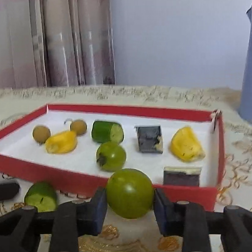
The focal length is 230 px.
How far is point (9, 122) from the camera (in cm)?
45.7
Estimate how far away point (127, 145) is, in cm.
32.6
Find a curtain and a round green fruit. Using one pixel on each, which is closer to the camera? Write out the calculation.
Curtain: at (53, 18), depth ~ 89.7 cm
Round green fruit: at (129, 193), depth ~ 13.0 cm
Comparison: 13.0 < 89.7
Closer: round green fruit
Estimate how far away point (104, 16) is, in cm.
122.2
